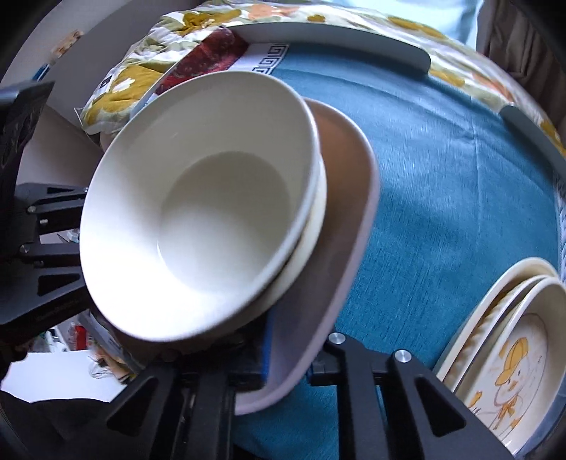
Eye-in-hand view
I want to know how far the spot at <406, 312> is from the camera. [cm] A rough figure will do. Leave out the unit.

11

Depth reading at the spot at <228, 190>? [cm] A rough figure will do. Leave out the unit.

11

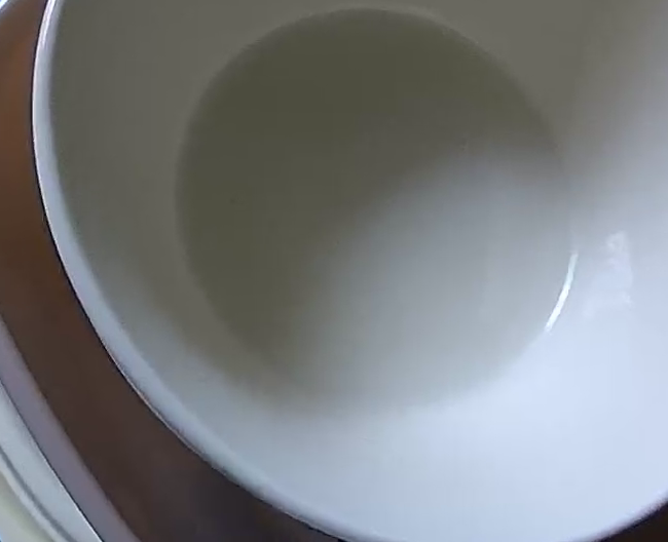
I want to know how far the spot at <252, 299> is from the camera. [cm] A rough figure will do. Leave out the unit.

11

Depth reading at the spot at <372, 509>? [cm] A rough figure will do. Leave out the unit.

7

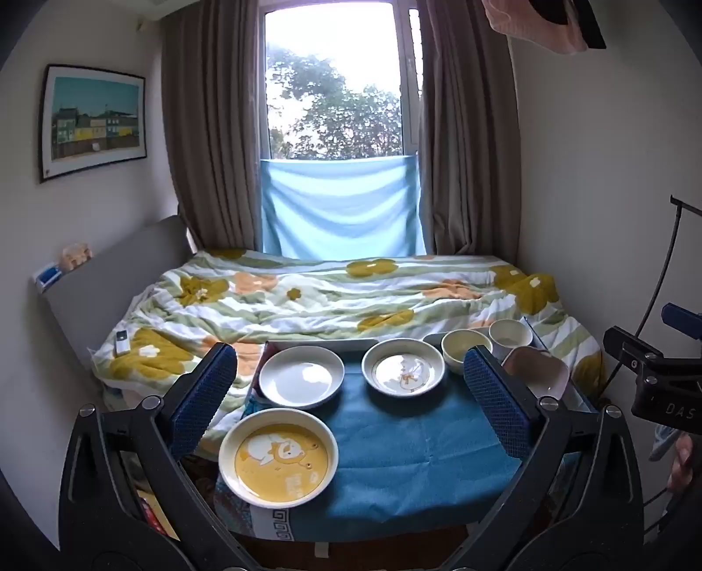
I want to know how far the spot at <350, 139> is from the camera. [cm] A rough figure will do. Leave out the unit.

156

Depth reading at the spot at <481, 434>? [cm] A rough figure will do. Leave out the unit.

37

